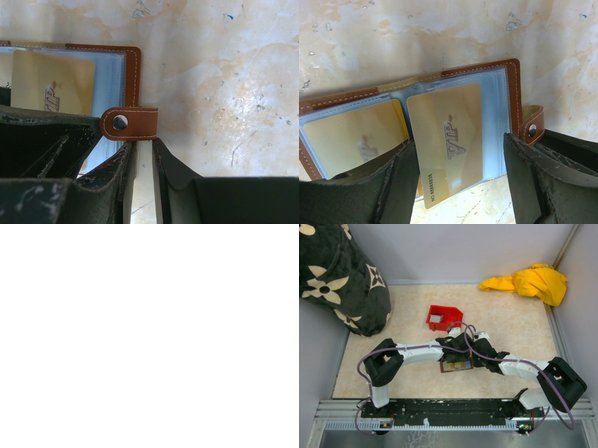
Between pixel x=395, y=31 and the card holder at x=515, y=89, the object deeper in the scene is the card holder at x=515, y=89.
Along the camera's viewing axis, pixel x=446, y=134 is 13.5 cm out.
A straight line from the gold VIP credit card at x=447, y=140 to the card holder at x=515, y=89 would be 6.4 cm long.
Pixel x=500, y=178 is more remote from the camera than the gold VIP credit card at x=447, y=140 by 5.2 cm.
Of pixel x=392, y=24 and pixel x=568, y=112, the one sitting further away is pixel x=568, y=112.
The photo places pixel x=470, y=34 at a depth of 13.4 cm.
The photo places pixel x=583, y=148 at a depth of 12.8 cm.
